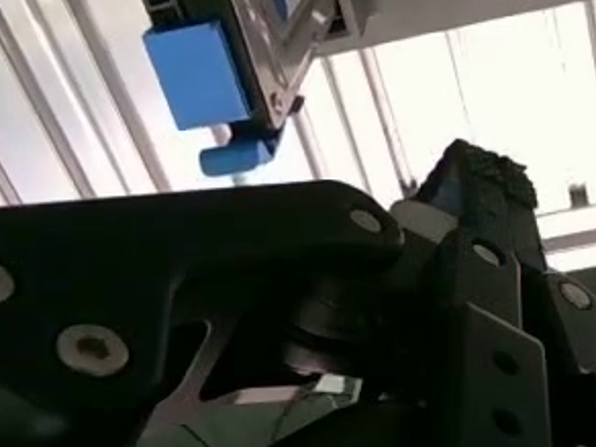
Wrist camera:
The point at (511, 394) is at a depth of 8.5 centimetres.
In terms of distance to the camera, between the point at (497, 388) and the point at (384, 162) the larger belongs to the point at (384, 162).
The point at (321, 239) sits 10.4 centimetres from the camera.
The point at (511, 394) lies at a distance from the point at (33, 86) of about 36.4 centimetres.
